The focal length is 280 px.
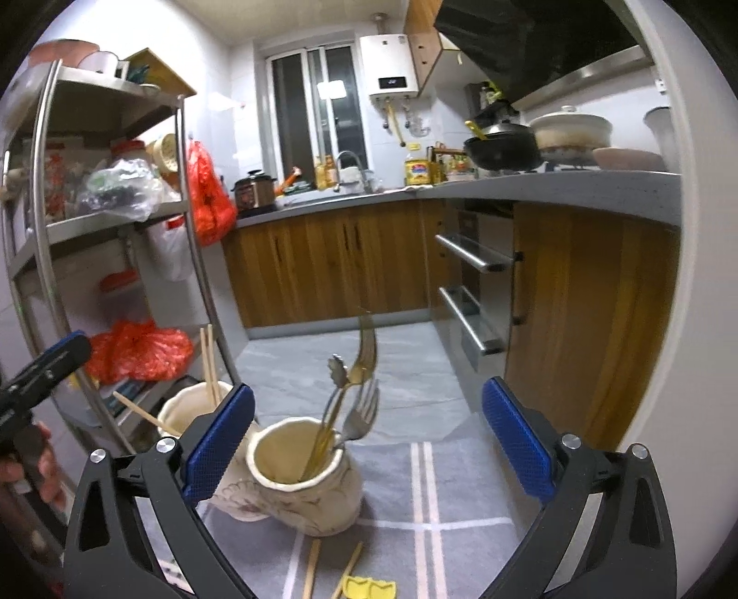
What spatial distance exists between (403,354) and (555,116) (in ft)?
4.025

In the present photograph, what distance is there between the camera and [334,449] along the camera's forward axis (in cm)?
20.0

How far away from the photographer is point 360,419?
19.4 centimetres

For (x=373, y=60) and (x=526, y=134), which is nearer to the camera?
(x=526, y=134)

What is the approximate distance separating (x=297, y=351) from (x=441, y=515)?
57.12 inches

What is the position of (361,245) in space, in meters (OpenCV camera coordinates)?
(-0.047, -0.325, 1.548)

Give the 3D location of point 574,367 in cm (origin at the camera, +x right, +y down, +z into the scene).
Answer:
(29.3, 9.1, 32.4)

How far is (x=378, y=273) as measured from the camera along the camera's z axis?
63.32 inches

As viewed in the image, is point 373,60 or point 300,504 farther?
point 373,60

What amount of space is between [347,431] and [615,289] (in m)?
0.314

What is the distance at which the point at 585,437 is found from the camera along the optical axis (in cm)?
28.0

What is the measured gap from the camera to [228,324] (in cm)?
156.6

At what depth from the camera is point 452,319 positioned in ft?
3.651

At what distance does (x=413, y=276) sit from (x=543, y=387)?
48.72 inches

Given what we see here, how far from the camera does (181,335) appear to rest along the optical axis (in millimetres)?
677

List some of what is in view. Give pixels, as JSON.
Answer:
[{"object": "metal shelf rack", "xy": [115, 221]}, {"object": "yellow utensil", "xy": [369, 589]}]

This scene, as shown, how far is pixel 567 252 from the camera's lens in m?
0.323

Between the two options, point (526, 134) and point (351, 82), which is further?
point (351, 82)
